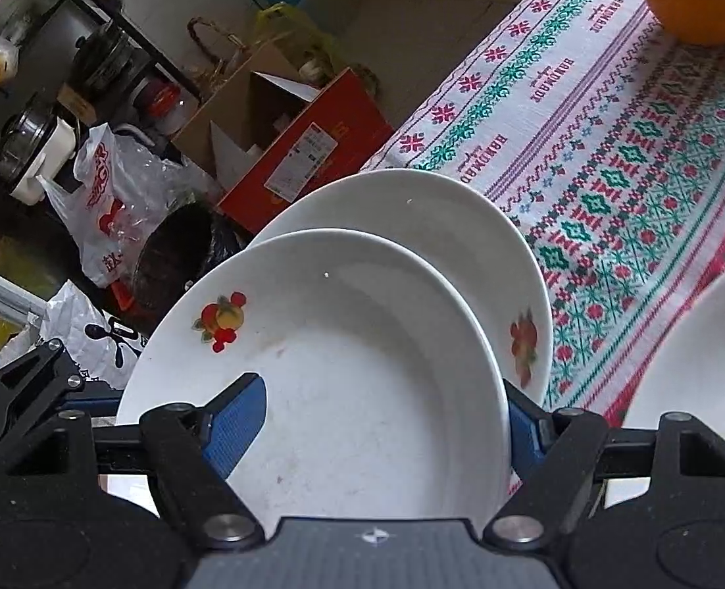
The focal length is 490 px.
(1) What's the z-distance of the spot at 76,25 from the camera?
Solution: Around 116.0 centimetres.
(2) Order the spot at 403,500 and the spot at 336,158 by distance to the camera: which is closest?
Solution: The spot at 403,500.
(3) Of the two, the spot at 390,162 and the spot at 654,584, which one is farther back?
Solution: The spot at 390,162.
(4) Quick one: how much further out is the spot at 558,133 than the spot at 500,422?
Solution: Around 12.6 centimetres.
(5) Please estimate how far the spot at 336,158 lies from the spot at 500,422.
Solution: Around 75.5 centimetres.
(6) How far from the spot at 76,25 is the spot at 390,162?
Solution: Around 146.2 centimetres.
